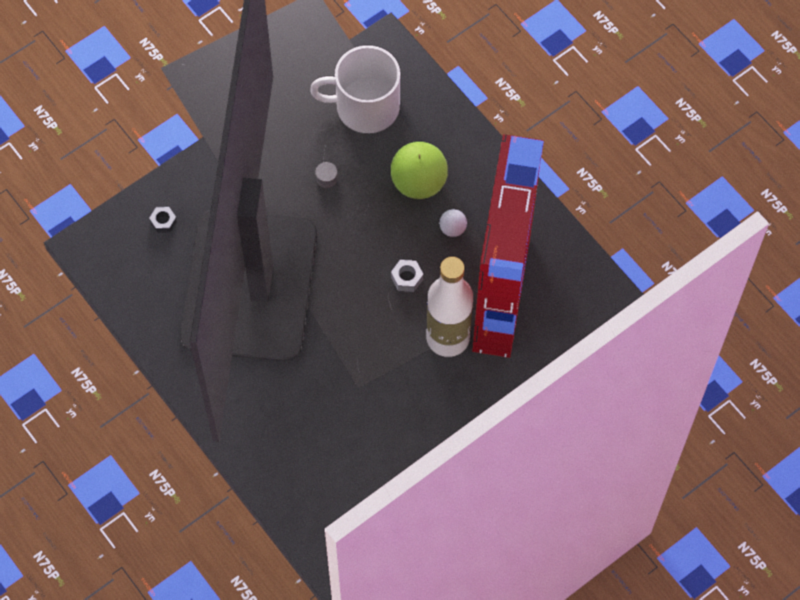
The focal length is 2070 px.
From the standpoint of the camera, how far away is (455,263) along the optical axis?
2.66m

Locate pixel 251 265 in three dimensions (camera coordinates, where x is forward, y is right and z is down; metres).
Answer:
(2.770, -0.199, -0.046)

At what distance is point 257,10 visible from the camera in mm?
2651

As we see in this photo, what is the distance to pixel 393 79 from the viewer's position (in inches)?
117.74

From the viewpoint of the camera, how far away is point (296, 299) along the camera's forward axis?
288.1 centimetres

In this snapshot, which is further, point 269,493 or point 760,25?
point 760,25

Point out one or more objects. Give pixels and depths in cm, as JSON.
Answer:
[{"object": "box", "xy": [506, 244], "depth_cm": 260.2}, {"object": "nut", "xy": [407, 267], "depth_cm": 289.9}]

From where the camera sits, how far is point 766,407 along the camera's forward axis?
367.4 cm

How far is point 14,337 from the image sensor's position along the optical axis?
12.219 feet

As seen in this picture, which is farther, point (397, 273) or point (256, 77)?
point (397, 273)

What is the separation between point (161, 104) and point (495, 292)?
1.42 m

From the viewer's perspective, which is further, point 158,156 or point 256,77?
point 158,156

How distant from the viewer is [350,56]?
2.96 m

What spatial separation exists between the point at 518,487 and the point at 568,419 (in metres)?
0.15

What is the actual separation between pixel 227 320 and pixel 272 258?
10.65 inches

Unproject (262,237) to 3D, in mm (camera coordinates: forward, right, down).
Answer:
(2725, -181, -82)

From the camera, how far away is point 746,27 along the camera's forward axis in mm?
3987

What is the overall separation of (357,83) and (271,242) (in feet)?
0.94
